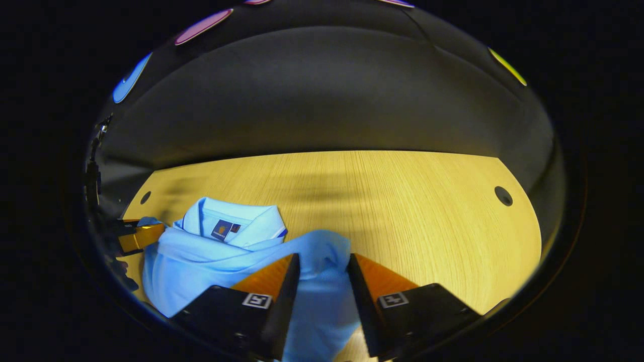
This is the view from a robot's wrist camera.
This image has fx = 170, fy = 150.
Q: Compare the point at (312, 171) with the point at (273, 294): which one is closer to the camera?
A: The point at (273, 294).
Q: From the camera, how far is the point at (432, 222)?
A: 17.5 cm.
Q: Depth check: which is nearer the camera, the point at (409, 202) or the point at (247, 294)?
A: The point at (247, 294).
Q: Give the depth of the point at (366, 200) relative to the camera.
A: 21.9 cm.
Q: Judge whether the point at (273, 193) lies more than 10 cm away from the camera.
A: Yes.
